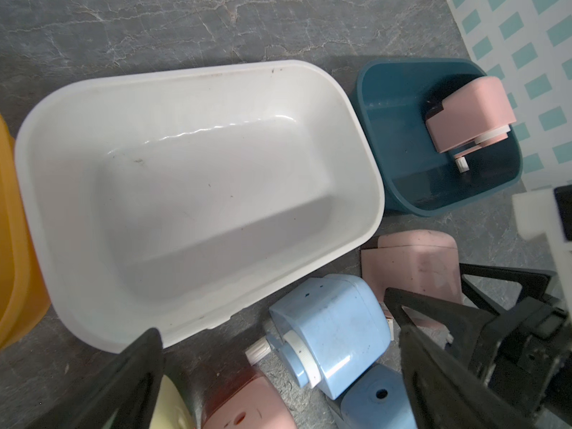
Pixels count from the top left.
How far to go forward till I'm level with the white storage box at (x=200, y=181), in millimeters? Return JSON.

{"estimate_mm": 150}

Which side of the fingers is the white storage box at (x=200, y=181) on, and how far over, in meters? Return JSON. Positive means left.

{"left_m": 0.073}

